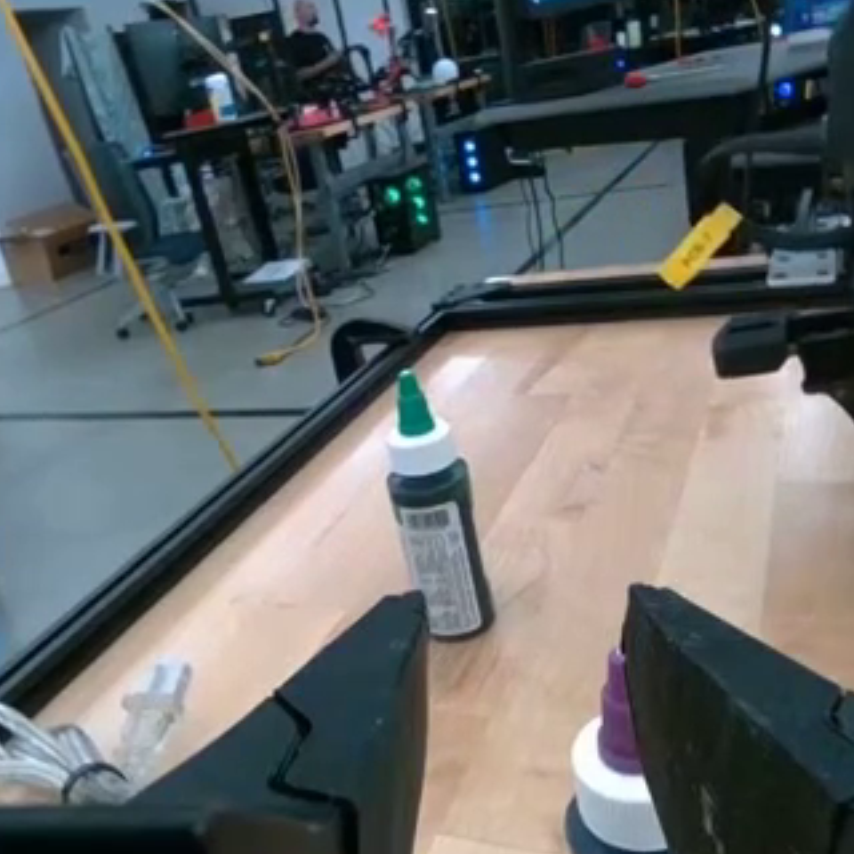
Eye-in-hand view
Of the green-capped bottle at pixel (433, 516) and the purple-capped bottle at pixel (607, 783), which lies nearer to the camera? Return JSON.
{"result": "purple-capped bottle"}
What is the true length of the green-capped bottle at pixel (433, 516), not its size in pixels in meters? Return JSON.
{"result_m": 0.123}
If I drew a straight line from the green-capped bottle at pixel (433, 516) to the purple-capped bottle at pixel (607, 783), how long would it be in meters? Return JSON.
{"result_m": 0.163}
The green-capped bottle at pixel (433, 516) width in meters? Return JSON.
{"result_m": 0.033}
